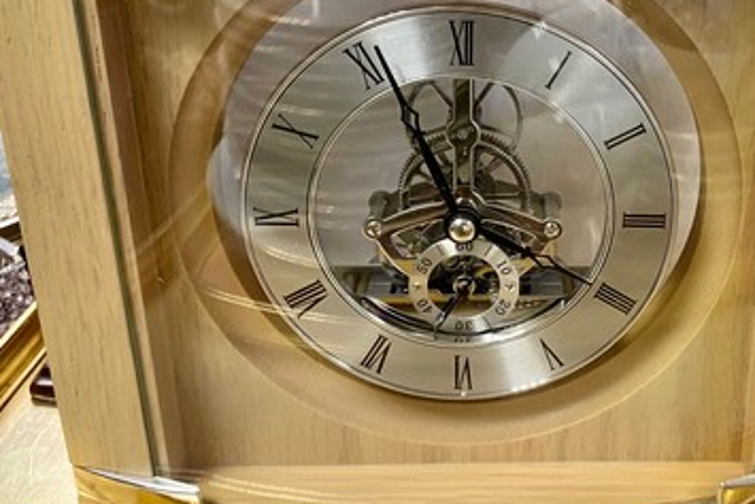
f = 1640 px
What distance is the clock dial located at (454, 196) from the camera at?
A. 60.8 inches
B. 8.0 inches
C. 15.7 inches
D. 30.9 inches
-> C. 15.7 inches
Distance, the clock dial located at (454, 196) to the clock minute hand located at (417, 137)?
A. 1.2 inches
B. 0.7 inches
-> B. 0.7 inches
